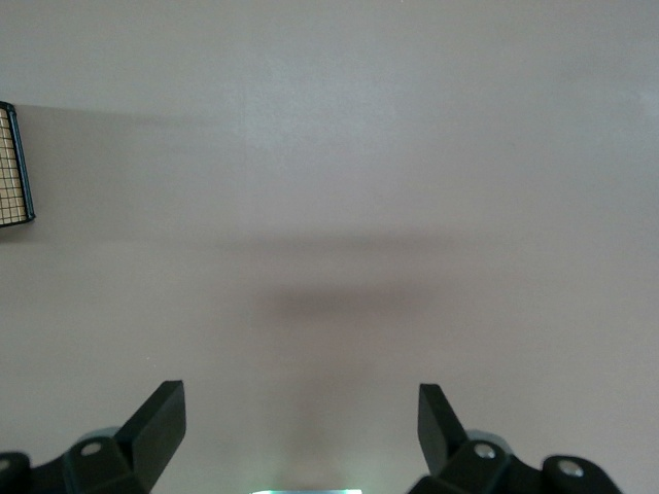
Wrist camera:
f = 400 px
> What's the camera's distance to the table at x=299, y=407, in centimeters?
62.9
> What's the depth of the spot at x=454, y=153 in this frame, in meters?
0.554
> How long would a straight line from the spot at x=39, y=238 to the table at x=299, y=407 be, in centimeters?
45.7
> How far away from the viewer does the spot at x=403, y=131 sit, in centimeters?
54.6
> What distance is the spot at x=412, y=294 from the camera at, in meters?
0.595
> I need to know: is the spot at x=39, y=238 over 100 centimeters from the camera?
no
